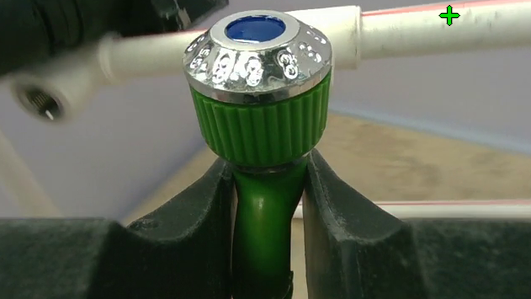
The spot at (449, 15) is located 110mm from the end effector's fingertips.
